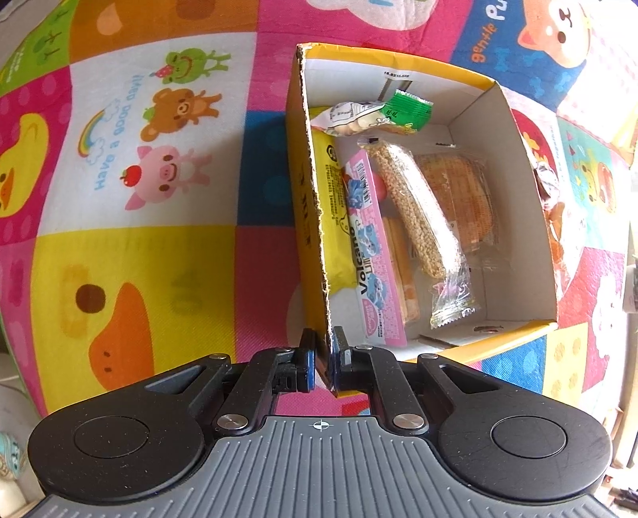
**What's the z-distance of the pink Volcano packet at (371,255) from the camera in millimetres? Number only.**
176

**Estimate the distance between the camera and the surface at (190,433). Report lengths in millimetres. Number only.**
52

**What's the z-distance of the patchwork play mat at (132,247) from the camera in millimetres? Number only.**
180

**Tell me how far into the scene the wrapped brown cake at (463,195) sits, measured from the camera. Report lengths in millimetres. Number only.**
188

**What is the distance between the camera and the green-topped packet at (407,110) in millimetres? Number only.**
175

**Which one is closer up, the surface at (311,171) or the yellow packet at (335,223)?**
surface at (311,171)

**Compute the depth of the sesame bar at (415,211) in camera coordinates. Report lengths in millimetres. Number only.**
168

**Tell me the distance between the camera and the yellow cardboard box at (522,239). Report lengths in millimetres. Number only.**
172

